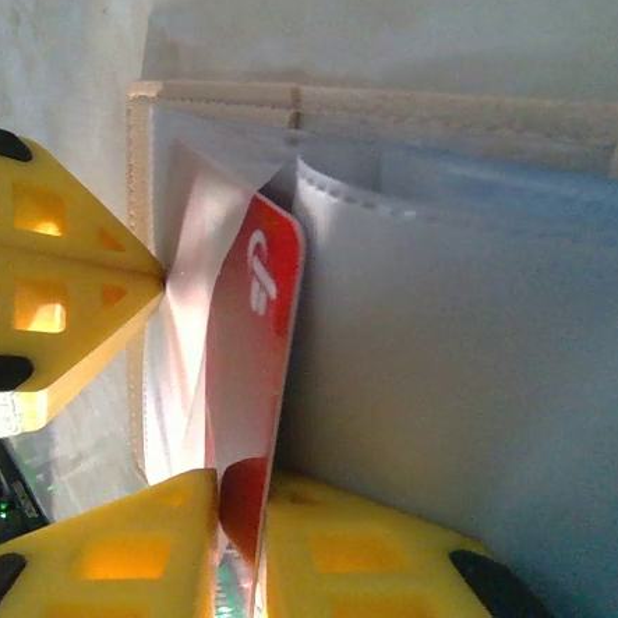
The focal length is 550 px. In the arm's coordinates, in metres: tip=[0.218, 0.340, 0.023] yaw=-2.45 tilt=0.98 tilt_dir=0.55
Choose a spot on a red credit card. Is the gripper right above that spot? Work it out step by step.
Red credit card: at (265, 327)
Where the gripper would land: (304, 466)
Offset right in the picture ≈ 0.009 m (as if seen from straight overhead; perspective puts the point's pixel left of the landing spot)
Offset up in the picture ≈ 0.036 m
Picture right, in the arm's axes = (cos(yaw), sin(yaw)) = (cos(-2.45), sin(-2.45)) = (-0.770, -0.638)
Picture up, in the arm's axes = (-sin(yaw), cos(yaw)) = (0.638, -0.770)
Move = offset right × picture right + offset up × picture up = 0.009 × (-0.770, -0.638) + 0.036 × (0.638, -0.770) = (0.016, -0.033) m
Goal = tip + move = (0.218, 0.340) + (0.016, -0.033) = (0.234, 0.307) m
Length of the move = √(0.016² + (-0.033)²) = 0.037 m
Lined up (within 0.02 m)? 0.037 ≥ 0.02, so no
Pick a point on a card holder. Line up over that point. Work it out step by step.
Card holder: at (419, 105)
Where the gripper would land: (304, 466)
Offset right in the picture ≈ 0.017 m
Offset up in the picture ≈ 0.063 m
Picture right, in the arm's axes = (cos(yaw), sin(yaw)) = (cos(-2.45), sin(-2.45)) = (-0.770, -0.638)
Picture up, in the arm's axes = (-sin(yaw), cos(yaw)) = (0.638, -0.770)
Move = offset right × picture right + offset up × picture up = 0.017 × (-0.770, -0.638) + 0.063 × (0.638, -0.770) = (0.027, -0.059) m
Goal = tip + move = (0.218, 0.340) + (0.027, -0.059) = (0.245, 0.281) m
Length of the move = √(0.027² + (-0.059)²) = 0.065 m
Lined up to begin with (within 0.02 m)? 0.065 ≥ 0.02, so no
